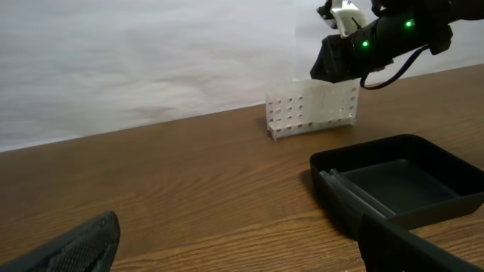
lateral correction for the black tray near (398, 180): right
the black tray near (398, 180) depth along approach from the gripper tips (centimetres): 23
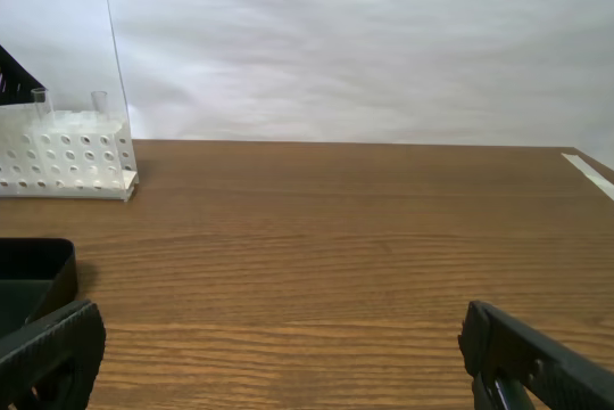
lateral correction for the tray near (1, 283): left
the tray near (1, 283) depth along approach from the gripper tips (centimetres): 18
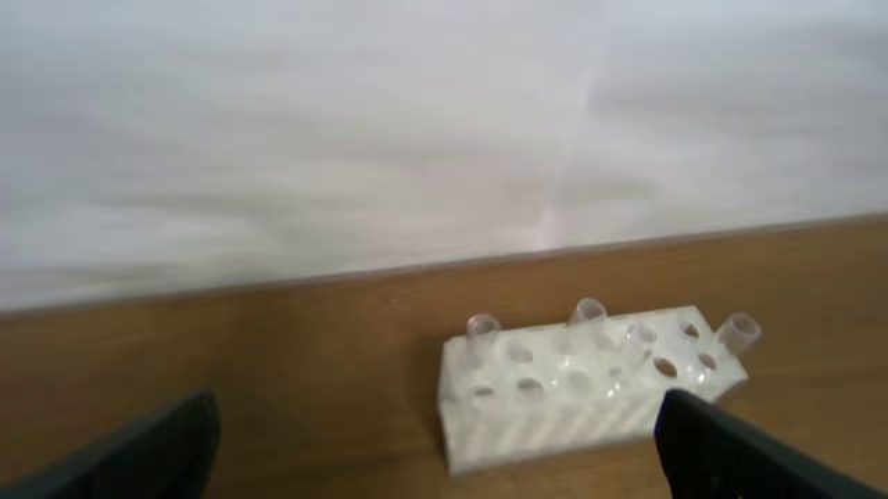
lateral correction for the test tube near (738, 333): right
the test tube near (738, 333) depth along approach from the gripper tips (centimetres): 28
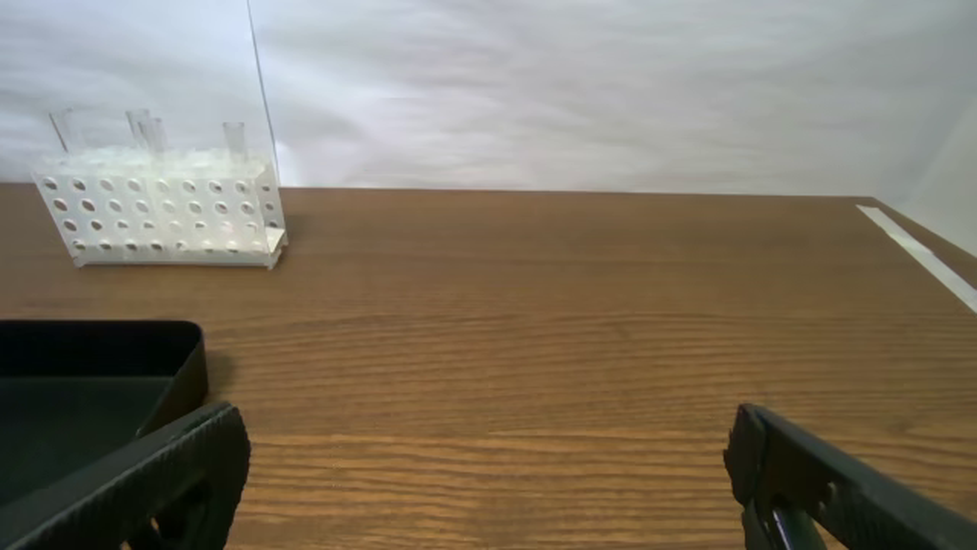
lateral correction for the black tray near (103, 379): left
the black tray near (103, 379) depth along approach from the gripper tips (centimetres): 18
